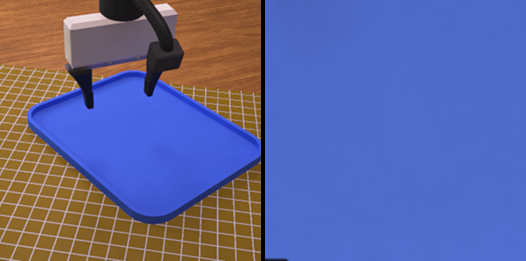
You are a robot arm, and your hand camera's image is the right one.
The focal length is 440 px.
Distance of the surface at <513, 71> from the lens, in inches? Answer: 5
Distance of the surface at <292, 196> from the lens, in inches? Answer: 6
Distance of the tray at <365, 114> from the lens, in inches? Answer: 5
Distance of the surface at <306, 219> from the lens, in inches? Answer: 6
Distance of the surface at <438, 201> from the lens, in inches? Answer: 6
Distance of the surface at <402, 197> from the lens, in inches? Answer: 6
